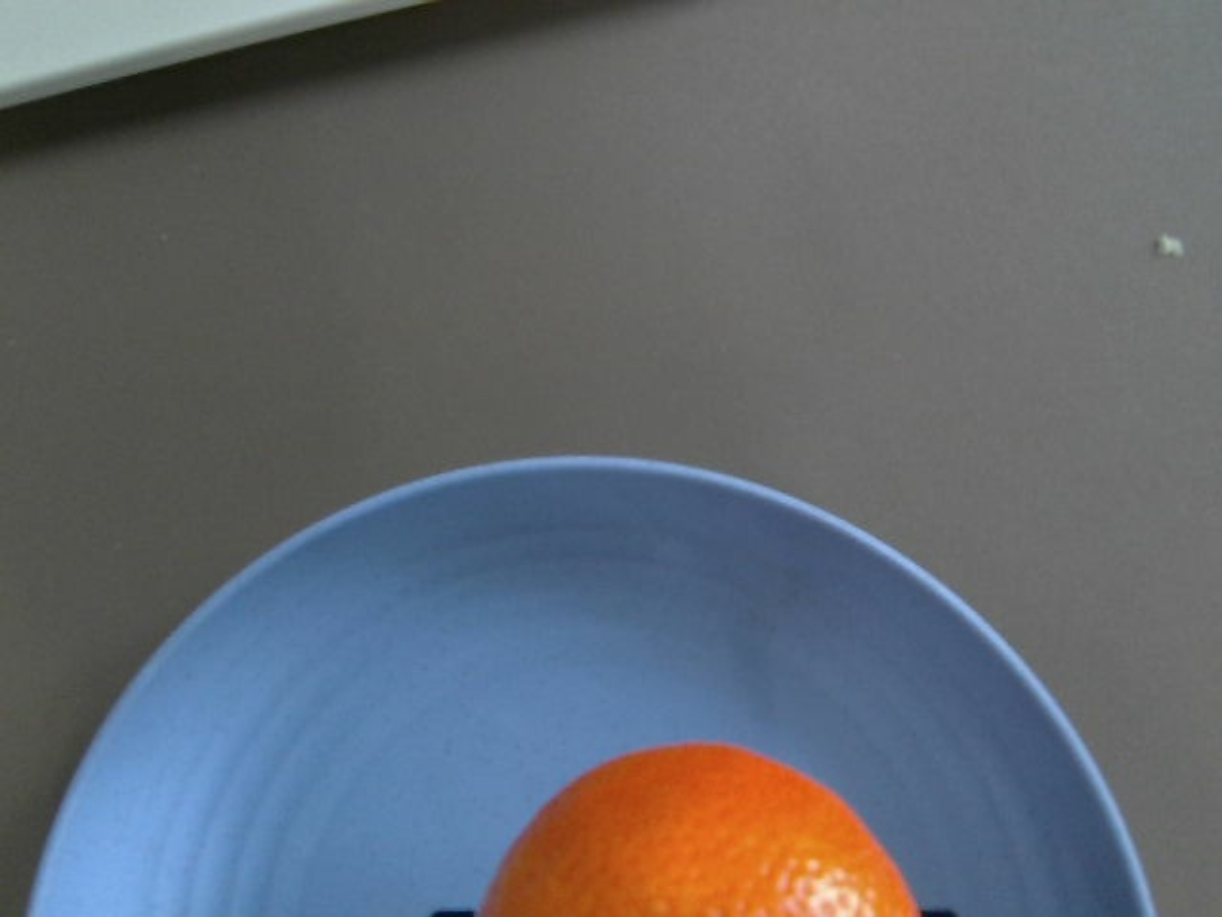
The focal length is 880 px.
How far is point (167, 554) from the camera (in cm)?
21.2
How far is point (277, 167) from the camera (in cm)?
21.9
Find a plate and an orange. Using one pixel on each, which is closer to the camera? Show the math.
Plate: at (384, 726), depth ≈ 19.9 cm
Orange: at (701, 841), depth ≈ 12.1 cm
Comparison: 12.1 < 19.9
Answer: orange
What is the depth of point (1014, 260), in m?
0.212
